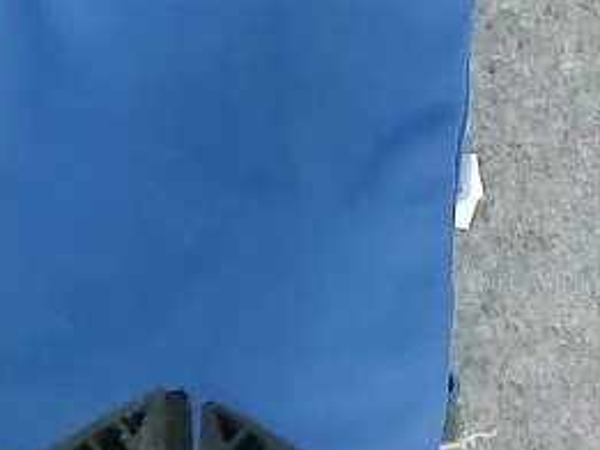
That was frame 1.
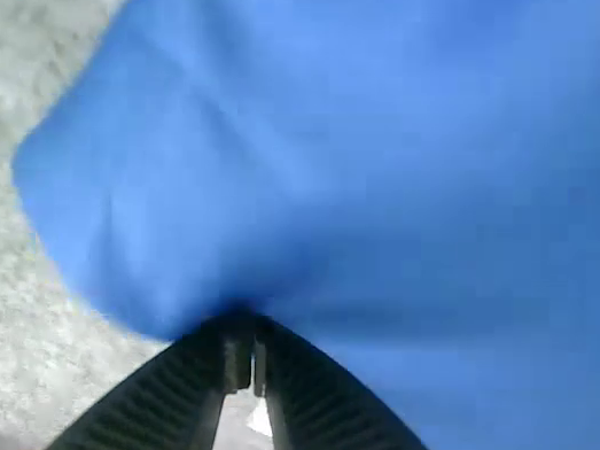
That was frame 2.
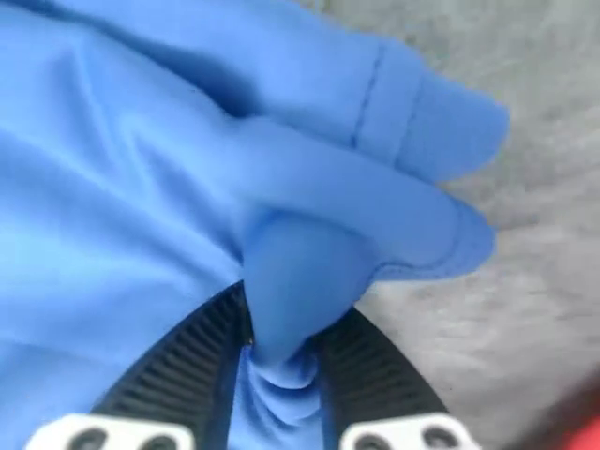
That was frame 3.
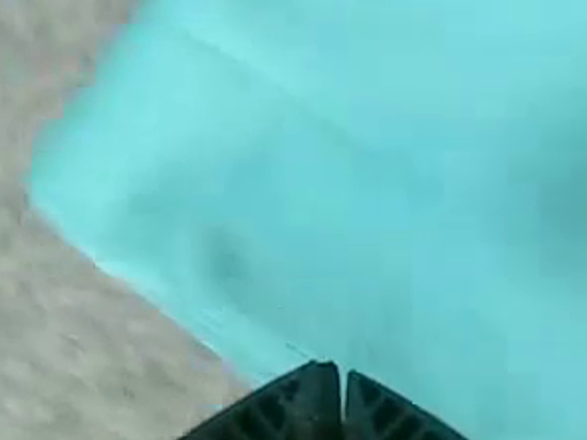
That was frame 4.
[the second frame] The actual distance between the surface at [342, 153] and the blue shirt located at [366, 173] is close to 0.3 inches.
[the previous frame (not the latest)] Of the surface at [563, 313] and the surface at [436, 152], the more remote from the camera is the surface at [563, 313].
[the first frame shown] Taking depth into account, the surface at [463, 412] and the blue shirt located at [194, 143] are 5.8 inches apart.
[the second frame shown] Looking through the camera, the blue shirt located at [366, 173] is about 4.5 inches away.
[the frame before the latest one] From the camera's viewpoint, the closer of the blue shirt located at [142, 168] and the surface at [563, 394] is the blue shirt located at [142, 168].
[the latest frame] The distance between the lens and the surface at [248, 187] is 7.4 inches.
